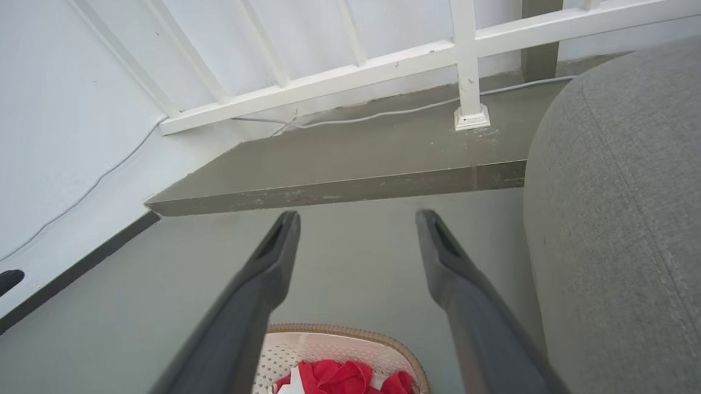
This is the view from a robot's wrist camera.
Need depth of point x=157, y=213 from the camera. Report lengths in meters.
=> Roughly 0.976 m.
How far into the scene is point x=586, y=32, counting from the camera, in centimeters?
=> Roughly 47.5 cm.
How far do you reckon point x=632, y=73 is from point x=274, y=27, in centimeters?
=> Looks like 81.8 cm.
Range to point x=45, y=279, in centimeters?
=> Maybe 89.1 cm.
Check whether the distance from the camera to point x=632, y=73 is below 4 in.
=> no
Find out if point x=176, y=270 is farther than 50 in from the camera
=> no
